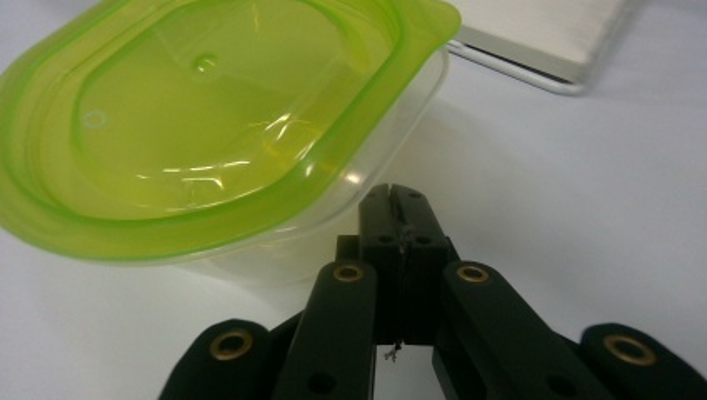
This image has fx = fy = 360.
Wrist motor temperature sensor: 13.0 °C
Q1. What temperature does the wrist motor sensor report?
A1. The wrist motor sensor reports 13.0 °C.

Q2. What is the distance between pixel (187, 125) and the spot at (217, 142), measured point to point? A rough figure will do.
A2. 2 centimetres

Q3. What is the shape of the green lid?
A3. Oblong with rounded corners

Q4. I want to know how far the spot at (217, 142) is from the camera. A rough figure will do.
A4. 15 centimetres

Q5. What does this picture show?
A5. A black robot gripper is in front of a clear container with a green lid on a white surface, with part of a pale object at the top right.

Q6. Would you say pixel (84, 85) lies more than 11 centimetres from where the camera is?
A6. yes

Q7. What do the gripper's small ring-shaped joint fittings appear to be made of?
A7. Brass-coloured metal

